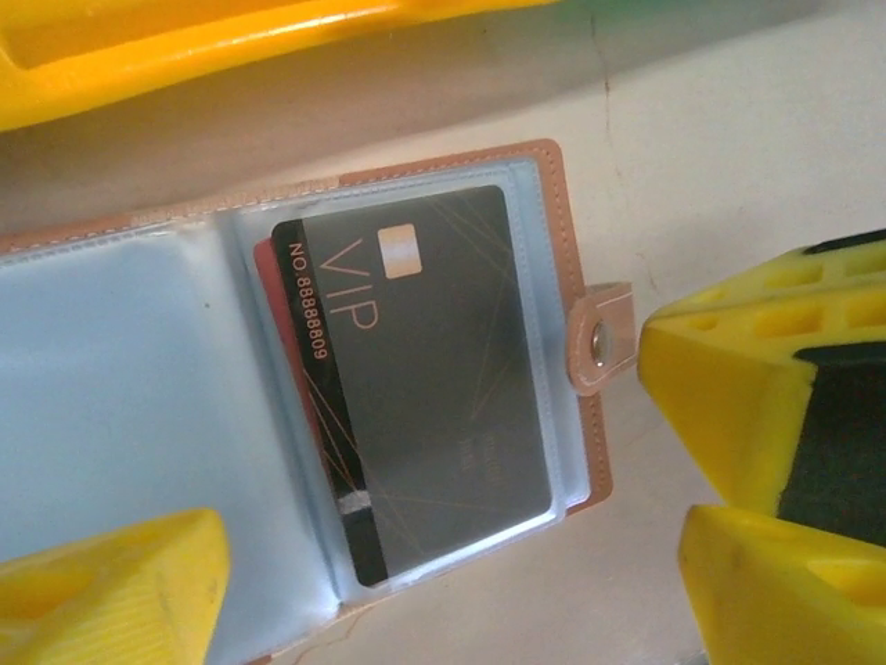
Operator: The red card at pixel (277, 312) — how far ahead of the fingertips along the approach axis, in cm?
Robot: about 3.4 centimeters
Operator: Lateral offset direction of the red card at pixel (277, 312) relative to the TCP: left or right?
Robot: left
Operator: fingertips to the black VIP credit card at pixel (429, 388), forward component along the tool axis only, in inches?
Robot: about 1.6 inches
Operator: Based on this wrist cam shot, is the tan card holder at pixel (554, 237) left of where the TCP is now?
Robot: no
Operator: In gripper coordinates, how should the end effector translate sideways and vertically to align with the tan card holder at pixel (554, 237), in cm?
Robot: right by 2.7 centimeters / up by 3.2 centimeters
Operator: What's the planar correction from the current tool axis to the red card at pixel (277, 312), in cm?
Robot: left by 3.6 centimeters / up by 2.6 centimeters
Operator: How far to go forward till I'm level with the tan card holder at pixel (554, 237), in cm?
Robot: about 7.0 centimeters
